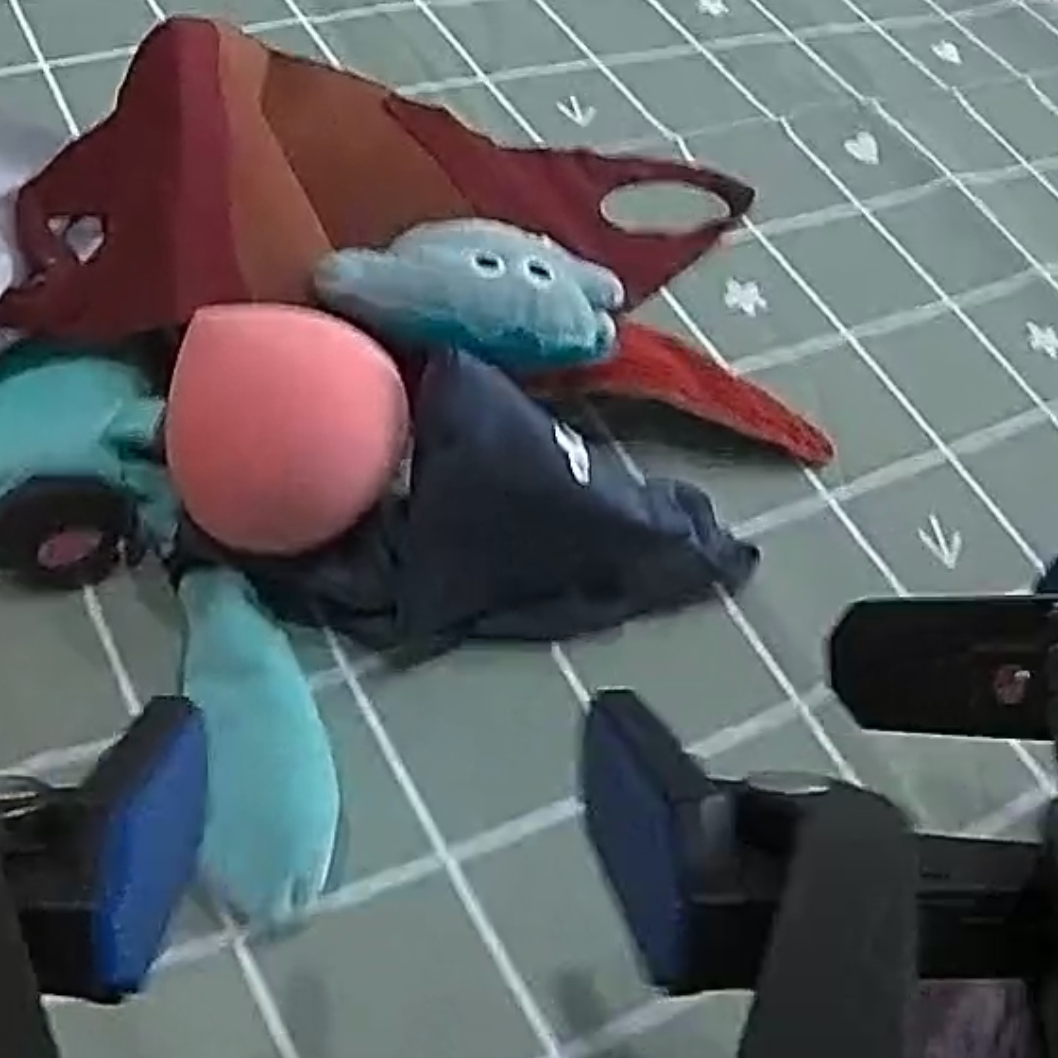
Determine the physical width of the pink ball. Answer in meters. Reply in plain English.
A grasp on the pink ball requires a jaw opening of about 0.048 metres.

